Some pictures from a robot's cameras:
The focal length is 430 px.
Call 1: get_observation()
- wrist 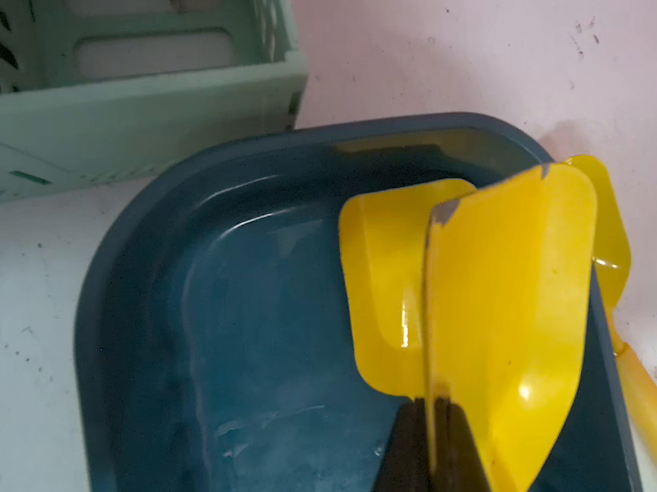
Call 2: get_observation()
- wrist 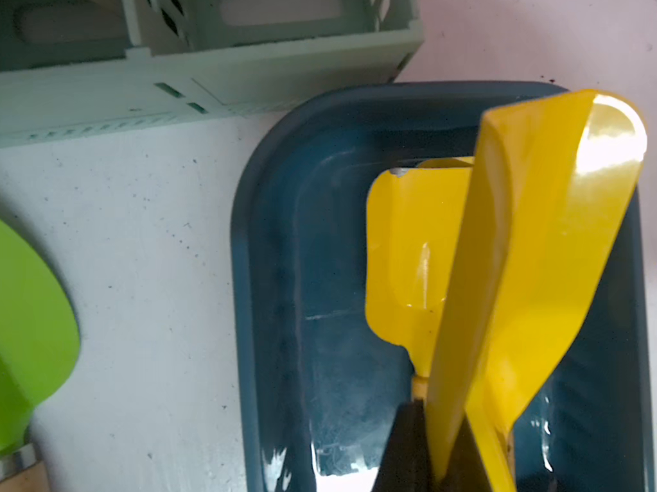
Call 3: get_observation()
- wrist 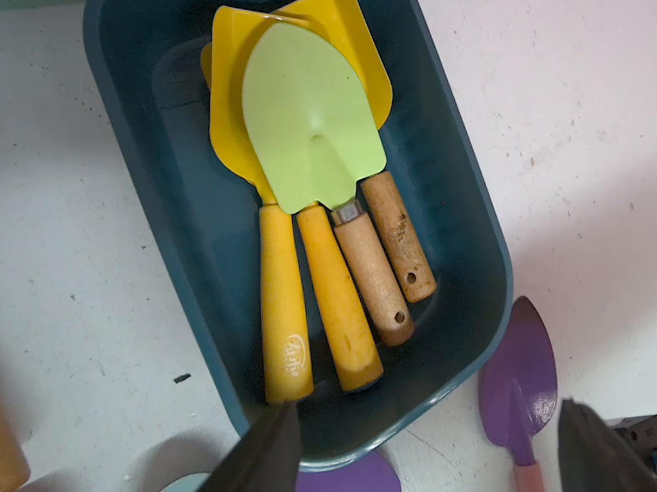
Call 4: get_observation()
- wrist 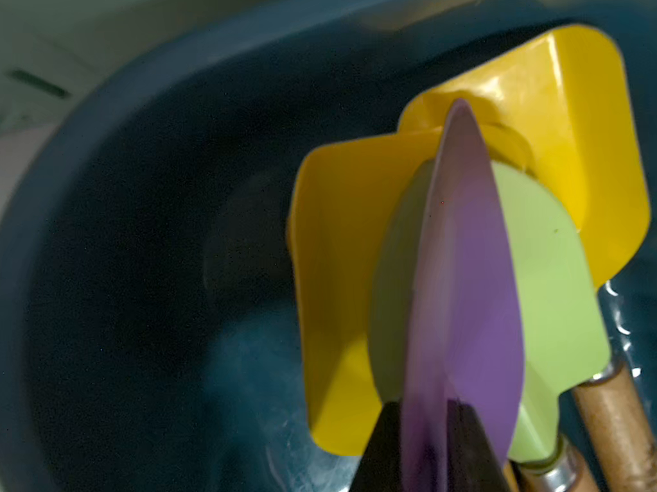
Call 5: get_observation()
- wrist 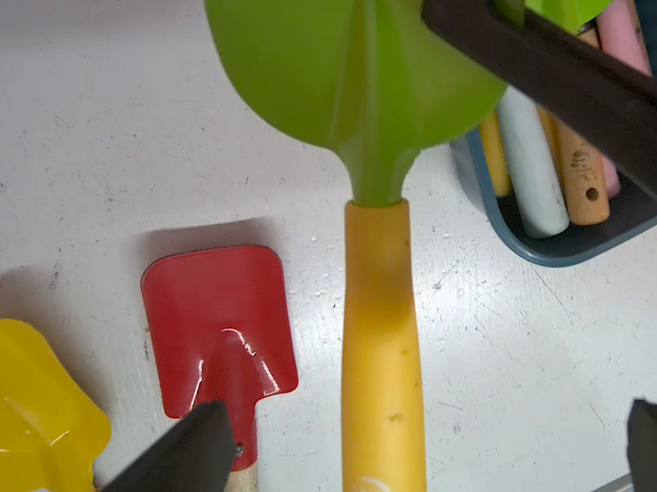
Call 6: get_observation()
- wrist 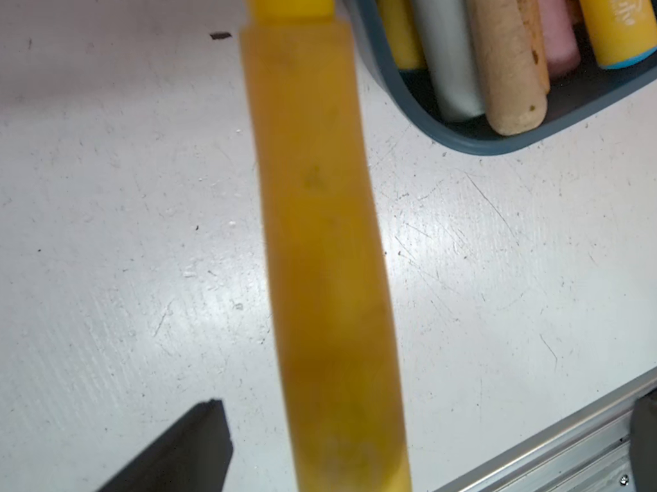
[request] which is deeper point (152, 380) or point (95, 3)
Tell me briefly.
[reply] Point (152, 380), by depth.
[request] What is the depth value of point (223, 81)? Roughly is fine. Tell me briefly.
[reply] Its depth is about 19 cm.
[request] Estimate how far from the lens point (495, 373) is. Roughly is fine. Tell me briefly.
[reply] Approximately 28 cm.
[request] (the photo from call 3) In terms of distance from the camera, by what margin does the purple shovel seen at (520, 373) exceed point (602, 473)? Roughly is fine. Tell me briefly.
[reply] Just about 25 cm.
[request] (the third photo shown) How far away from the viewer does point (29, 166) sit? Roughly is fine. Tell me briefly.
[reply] It's roughly 25 cm from the lens.
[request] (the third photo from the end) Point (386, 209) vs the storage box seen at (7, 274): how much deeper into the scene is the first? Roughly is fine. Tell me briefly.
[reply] Roughly 3 cm farther from the camera.
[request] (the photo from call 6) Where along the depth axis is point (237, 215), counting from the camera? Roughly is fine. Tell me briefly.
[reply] Roughly 21 cm.
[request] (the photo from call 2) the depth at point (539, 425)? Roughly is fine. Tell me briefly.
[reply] That's 24 cm.
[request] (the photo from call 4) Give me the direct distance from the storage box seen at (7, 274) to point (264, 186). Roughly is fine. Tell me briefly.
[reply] I'd say 7 cm.
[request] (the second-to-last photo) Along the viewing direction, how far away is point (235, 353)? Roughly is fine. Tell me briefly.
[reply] The camera is 26 cm from point (235, 353).
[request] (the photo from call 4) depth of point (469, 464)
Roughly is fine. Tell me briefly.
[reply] It's about 7 cm away.
